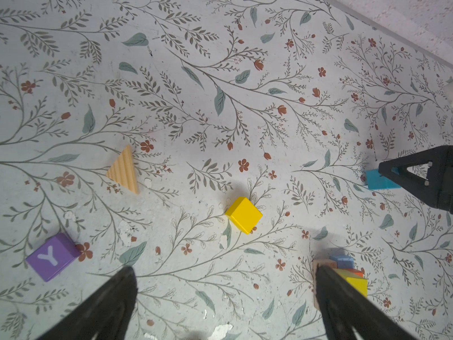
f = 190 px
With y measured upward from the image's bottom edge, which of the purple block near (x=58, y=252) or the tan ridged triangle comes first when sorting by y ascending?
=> the purple block
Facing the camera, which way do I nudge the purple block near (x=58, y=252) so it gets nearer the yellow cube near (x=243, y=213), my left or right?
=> left
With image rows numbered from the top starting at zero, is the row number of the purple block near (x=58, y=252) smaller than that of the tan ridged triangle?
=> no
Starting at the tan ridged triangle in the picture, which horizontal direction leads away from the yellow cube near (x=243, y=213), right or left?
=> left
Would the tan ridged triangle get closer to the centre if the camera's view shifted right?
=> no
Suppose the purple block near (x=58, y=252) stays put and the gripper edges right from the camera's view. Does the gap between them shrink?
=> no
